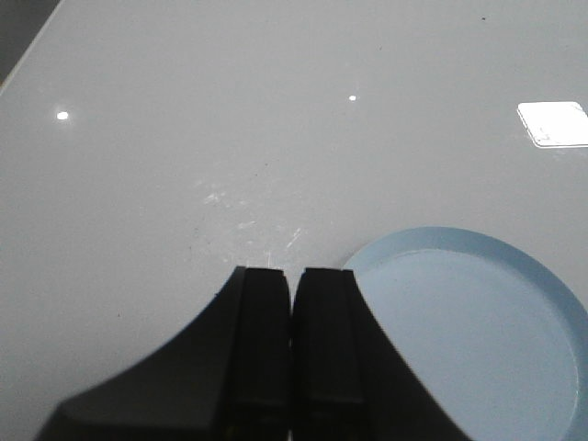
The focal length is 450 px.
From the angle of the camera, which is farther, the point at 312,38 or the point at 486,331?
the point at 312,38

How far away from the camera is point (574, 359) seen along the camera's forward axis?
312 mm

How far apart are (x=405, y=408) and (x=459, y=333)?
0.928ft

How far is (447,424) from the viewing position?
6.8 centimetres

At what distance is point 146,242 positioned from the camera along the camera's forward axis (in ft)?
1.259

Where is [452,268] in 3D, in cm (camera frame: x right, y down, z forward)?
(12.6, 5.5, 36.1)

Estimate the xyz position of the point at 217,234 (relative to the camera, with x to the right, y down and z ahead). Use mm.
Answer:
(-67, 30, 387)

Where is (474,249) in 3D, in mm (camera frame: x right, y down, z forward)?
(146, 40, 368)

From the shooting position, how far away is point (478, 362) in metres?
0.312

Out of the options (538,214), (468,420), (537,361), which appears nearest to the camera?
(468,420)

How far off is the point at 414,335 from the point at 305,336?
261 mm

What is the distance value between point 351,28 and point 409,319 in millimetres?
424

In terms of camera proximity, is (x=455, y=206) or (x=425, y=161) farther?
(x=425, y=161)

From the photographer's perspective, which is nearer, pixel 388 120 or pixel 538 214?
pixel 538 214

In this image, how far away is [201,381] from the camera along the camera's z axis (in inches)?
2.75

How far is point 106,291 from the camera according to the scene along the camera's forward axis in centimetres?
35.3

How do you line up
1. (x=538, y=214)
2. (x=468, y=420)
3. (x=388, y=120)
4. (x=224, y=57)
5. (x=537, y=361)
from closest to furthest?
(x=468, y=420), (x=537, y=361), (x=538, y=214), (x=388, y=120), (x=224, y=57)

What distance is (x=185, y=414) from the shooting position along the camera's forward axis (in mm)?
62

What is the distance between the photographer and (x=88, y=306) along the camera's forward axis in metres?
0.345

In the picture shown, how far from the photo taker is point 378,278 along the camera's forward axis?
35.6 cm

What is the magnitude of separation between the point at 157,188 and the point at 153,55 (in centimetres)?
23.7

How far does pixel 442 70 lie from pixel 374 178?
7.95 inches

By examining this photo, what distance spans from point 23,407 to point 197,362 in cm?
29.7
